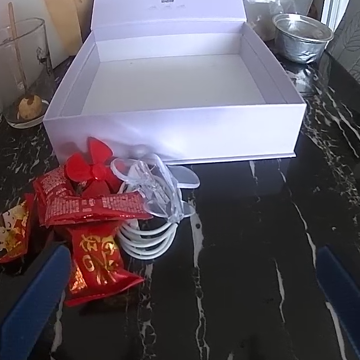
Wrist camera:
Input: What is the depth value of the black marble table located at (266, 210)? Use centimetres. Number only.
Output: 22.4
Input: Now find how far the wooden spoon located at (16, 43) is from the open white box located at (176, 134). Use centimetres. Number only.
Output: 18.2
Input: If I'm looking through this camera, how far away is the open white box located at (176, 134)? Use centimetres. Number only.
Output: 23.5
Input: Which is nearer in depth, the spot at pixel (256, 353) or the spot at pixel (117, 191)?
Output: spot at pixel (256, 353)
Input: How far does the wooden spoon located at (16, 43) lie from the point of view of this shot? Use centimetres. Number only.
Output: 22.9
